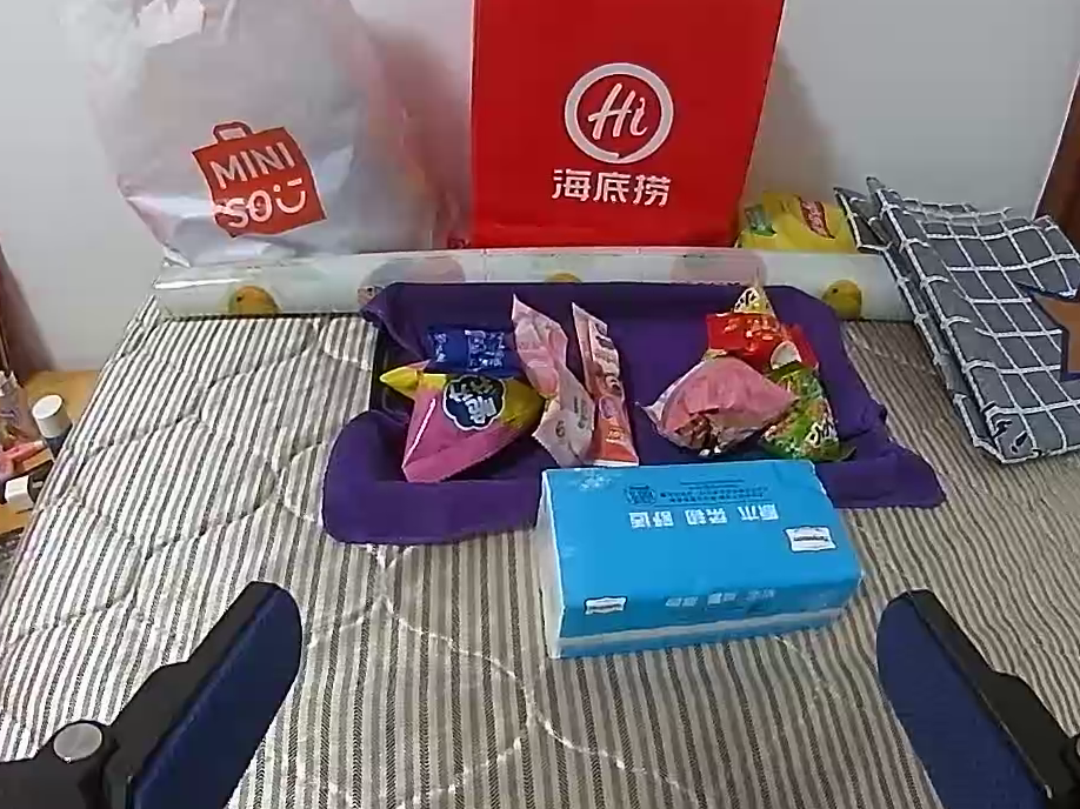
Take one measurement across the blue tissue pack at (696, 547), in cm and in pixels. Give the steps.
Actual span ~ 9.3 cm
Edge pixels: (689, 465), (705, 641)
Span in the image = sqrt((705 - 689)**2 + (641 - 465)**2) = 177 px
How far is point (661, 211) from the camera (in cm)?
59.5
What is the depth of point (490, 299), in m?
0.55
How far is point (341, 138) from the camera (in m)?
0.48
